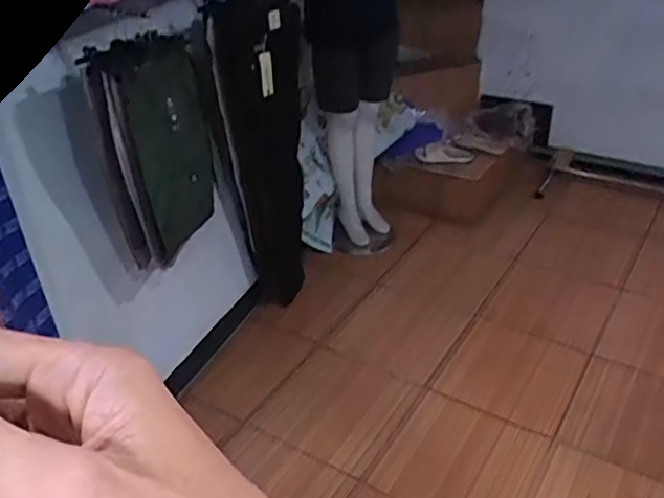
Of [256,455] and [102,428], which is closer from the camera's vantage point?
[102,428]

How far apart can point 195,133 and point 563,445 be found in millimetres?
1303

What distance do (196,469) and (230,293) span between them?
205.4 cm

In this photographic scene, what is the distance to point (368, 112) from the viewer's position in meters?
2.403

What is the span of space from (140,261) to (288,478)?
2.444ft

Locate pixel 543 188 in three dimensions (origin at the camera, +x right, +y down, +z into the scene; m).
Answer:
(0.837, -0.239, 2.607)

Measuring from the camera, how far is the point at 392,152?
2796 mm

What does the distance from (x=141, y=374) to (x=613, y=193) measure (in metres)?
2.672

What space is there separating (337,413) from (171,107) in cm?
101.2

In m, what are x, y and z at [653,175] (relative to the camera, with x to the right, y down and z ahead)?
(1.305, -0.300, 2.673)

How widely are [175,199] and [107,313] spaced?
0.432 metres

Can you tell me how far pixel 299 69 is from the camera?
2169 mm

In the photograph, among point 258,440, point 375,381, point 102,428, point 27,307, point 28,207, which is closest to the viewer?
point 102,428

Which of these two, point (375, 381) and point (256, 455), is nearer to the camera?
point (256, 455)

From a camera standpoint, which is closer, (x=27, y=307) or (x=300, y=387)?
(x=27, y=307)

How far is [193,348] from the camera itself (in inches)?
82.52

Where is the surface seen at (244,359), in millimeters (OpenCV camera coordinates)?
(-292, 369, 2198)

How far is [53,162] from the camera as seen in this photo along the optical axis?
164.4cm

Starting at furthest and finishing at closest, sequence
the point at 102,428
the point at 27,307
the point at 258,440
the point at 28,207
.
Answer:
the point at 258,440
the point at 28,207
the point at 27,307
the point at 102,428

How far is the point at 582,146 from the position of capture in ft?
9.004

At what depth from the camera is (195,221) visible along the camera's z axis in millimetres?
1806

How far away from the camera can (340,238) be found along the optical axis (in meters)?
2.597

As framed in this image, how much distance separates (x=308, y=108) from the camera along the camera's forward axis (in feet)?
7.950
